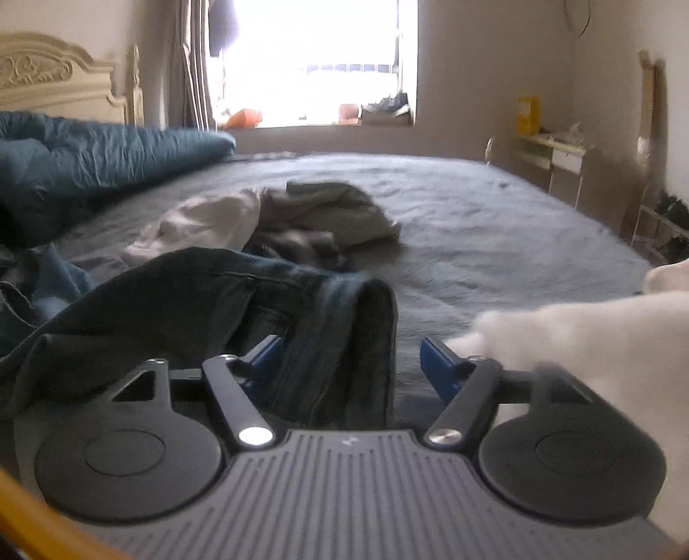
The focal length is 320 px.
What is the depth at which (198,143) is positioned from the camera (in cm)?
112.9

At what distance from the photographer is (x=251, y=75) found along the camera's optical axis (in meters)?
2.134

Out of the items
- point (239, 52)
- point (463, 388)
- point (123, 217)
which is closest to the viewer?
point (463, 388)

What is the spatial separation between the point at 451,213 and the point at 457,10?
6.333 ft

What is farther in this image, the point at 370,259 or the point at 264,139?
the point at 264,139

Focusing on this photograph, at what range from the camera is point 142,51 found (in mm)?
1437

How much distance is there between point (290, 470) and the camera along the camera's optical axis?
50 millimetres

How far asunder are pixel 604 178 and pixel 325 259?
158.1 cm

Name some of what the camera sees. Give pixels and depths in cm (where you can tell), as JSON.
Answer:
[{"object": "dark denim jeans", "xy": [206, 297]}, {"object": "grey bedsheet", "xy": [495, 224], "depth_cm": 60.1}, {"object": "blue duvet", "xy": [99, 150]}, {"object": "carved headboard", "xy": [51, 77]}, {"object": "bright window", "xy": [318, 60]}]

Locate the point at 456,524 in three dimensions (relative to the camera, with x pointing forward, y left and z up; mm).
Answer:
(37, -17, -39)

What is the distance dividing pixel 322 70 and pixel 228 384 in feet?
8.615

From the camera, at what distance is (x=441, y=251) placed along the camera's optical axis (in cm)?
49.2

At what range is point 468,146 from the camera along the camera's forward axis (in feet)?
6.282

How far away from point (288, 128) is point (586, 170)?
71.04 inches

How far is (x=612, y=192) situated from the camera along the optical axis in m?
1.182

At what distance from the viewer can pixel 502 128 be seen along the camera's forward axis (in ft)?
6.015

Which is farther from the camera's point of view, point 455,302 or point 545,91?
point 545,91

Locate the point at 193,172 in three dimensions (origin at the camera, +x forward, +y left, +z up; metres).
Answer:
(1.113, 0.600, 0.392)
